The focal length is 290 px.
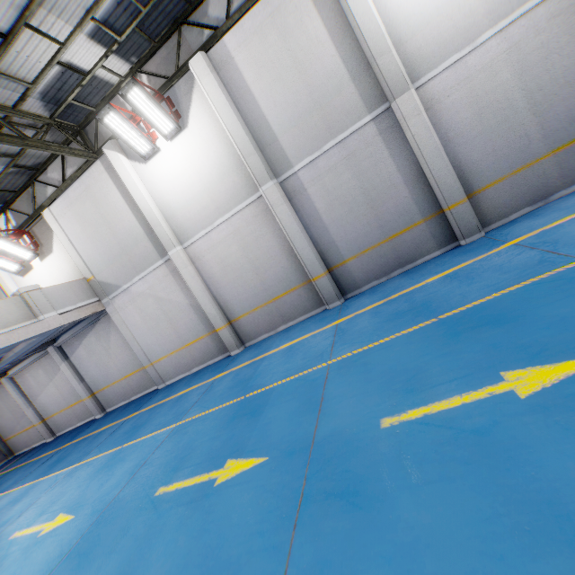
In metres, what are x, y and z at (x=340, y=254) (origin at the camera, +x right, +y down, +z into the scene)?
(1.55, -0.97, 8.49)

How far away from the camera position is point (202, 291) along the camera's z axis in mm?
9680

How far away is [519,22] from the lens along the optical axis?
247 inches

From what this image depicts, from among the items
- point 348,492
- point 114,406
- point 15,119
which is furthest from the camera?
point 114,406

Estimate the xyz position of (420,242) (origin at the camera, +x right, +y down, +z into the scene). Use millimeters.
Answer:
(3635, -1245, 7887)

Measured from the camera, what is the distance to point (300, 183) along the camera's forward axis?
825 cm

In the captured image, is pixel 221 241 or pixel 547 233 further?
pixel 221 241

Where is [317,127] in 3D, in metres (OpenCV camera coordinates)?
(0.81, -4.33, 7.77)

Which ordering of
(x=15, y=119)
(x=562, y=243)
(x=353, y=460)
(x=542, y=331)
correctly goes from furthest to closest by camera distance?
(x=15, y=119) > (x=562, y=243) > (x=542, y=331) > (x=353, y=460)

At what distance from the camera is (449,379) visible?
323cm

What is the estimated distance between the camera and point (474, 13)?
21.0 feet

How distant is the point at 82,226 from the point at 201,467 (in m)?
10.0

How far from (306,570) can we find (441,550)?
39.9 inches

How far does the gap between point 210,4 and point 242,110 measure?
269cm

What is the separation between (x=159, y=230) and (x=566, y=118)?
11111 mm

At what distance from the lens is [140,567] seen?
313cm

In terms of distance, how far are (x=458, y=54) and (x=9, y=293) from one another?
17690mm

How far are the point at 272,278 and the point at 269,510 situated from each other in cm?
680

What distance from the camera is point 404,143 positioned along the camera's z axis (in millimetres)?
7375

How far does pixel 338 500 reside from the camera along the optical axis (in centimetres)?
258

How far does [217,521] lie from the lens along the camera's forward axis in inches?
124

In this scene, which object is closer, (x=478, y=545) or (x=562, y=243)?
(x=478, y=545)

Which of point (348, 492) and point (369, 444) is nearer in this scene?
point (348, 492)
